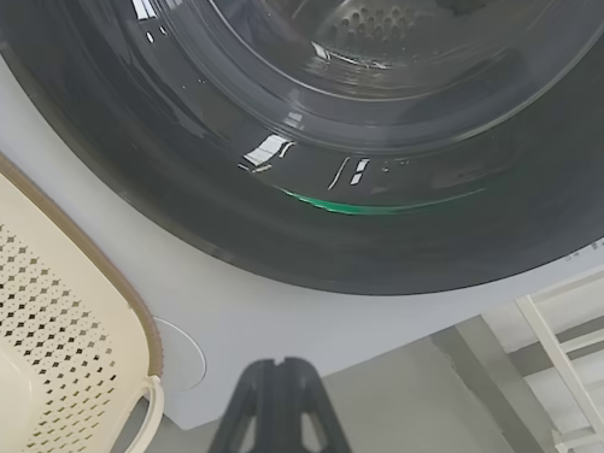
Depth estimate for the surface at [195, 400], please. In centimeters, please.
58.3
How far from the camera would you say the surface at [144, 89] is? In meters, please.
0.371
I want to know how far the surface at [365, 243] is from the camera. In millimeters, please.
396
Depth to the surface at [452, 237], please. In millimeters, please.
382
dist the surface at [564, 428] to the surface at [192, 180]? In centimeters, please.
166.4
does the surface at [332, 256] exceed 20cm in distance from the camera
Yes
